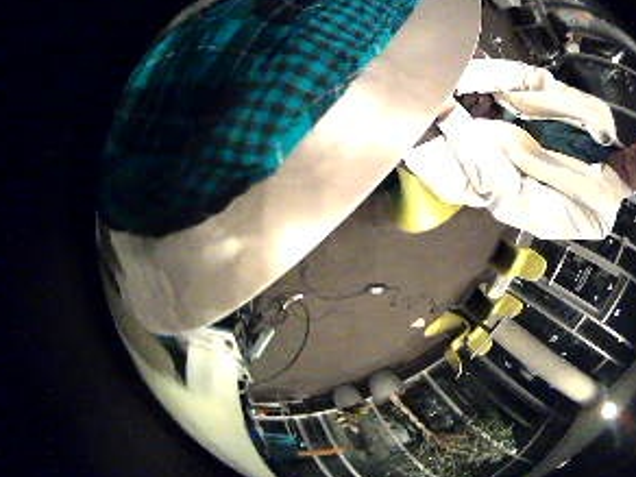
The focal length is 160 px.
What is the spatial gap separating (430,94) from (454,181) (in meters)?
0.296

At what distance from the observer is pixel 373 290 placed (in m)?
1.178

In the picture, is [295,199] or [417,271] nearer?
[295,199]

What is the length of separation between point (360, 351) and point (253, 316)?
149.2 cm

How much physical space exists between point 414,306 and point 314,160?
1839mm

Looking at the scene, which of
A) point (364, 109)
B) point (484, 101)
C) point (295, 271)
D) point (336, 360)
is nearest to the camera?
point (364, 109)

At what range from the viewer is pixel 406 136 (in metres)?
0.087

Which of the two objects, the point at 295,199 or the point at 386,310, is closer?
the point at 295,199

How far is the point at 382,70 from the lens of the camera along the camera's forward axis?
0.066 metres

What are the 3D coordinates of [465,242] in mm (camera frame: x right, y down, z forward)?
(1428, 95, 1187)

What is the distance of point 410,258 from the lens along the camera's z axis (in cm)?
113.8

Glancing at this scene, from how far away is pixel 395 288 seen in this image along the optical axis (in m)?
1.264

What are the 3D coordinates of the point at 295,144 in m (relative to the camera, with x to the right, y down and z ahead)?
(-0.017, -0.053, 0.091)

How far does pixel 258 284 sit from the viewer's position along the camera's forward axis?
12.5 centimetres

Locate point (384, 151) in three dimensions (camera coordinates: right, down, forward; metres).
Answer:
(0.040, -0.058, 0.092)

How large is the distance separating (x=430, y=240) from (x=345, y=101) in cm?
133.8

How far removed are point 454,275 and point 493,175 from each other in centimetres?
174.4

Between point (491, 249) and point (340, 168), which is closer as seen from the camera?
point (340, 168)

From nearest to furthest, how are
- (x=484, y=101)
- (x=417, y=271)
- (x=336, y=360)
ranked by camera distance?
(x=484, y=101) < (x=417, y=271) < (x=336, y=360)

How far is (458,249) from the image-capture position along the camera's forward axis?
47.69 inches

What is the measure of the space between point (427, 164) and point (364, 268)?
36.50 inches

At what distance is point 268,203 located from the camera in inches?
4.01

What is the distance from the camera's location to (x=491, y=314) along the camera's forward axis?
158.0 cm
